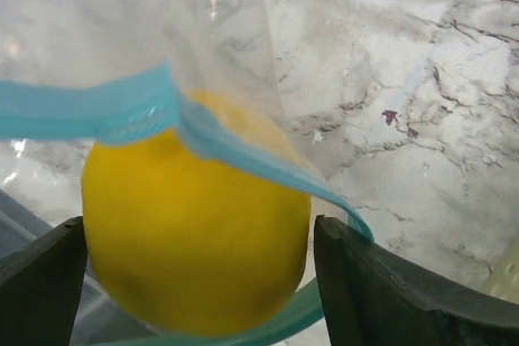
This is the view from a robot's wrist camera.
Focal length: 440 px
(1) Tell me the gap between the fingertips and the yellow fruit seen at (198, 241).
Solution: 24 mm
